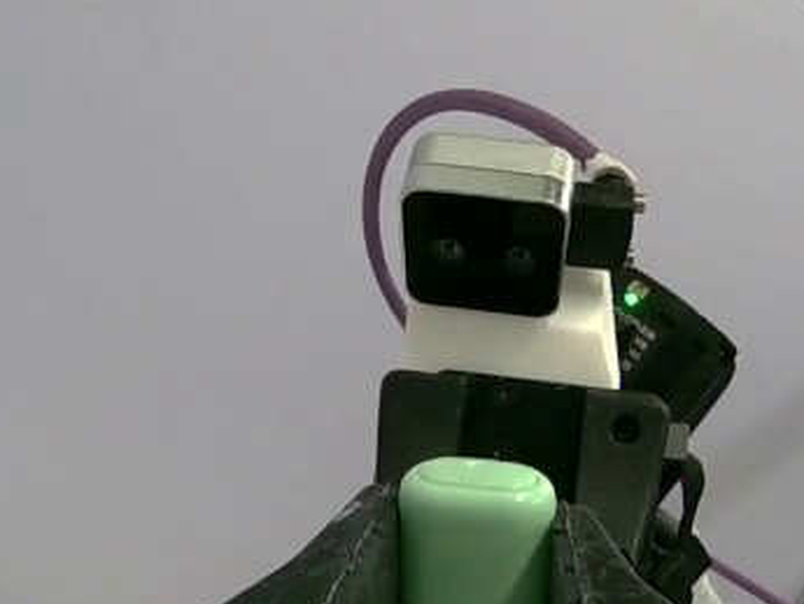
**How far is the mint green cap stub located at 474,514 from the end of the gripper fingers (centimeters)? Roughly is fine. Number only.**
2

